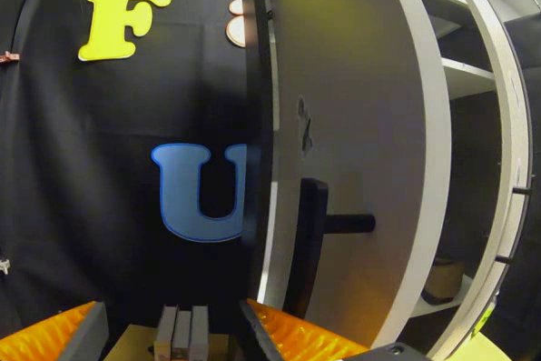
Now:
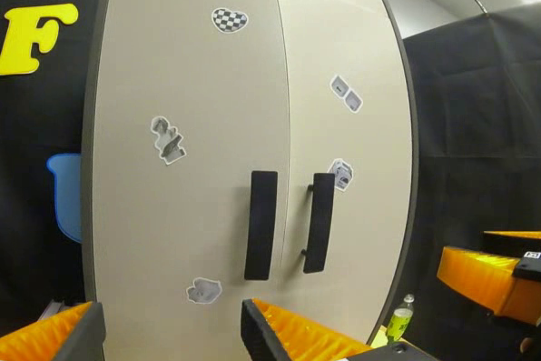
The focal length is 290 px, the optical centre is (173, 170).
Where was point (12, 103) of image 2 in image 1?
[106, 90]
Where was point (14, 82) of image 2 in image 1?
[107, 68]
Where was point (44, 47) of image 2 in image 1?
[138, 30]
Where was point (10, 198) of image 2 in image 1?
[109, 193]
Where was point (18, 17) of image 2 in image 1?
[103, 0]
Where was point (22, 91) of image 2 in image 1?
[116, 78]
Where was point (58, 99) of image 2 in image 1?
[159, 86]
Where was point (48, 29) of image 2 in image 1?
[140, 11]
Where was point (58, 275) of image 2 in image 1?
[163, 273]
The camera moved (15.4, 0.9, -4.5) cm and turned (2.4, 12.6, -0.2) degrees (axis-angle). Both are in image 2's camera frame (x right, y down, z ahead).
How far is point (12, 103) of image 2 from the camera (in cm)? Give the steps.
In image 1: (106, 90)
Lens distortion: too large to triangulate
Depth by eye: about 83.6 cm
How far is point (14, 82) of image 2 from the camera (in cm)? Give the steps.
In image 1: (107, 68)
Lens distortion: too large to triangulate
Depth by eye: about 83.6 cm
